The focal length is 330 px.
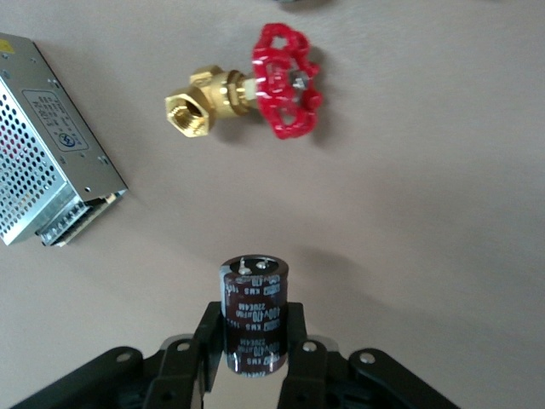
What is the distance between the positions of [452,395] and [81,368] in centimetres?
19.9

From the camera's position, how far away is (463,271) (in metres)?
0.17

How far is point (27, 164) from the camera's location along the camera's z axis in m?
0.22

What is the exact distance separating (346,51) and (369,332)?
161 millimetres

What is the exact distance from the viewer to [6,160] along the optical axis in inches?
8.82

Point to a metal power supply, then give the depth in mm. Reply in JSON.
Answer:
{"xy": [43, 161], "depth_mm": 209}

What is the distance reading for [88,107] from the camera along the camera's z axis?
234 millimetres

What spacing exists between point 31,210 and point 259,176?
165 mm

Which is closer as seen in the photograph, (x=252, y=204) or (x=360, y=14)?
(x=360, y=14)

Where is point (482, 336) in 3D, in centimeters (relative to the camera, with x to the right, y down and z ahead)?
(11.3, 7.0, 17.9)

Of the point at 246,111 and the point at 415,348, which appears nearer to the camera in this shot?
the point at 246,111

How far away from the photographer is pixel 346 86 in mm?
170

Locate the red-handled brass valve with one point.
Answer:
(255, 84)

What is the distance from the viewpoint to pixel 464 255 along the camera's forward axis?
0.17 metres

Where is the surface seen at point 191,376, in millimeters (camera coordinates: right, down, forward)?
(-24, 49, 95)

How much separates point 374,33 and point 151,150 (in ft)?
0.51

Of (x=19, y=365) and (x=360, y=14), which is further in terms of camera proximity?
(x=19, y=365)

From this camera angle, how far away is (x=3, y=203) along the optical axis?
0.24 metres

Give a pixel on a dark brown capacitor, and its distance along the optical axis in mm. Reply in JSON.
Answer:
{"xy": [254, 308], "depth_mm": 136}

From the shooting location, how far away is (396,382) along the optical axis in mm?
97
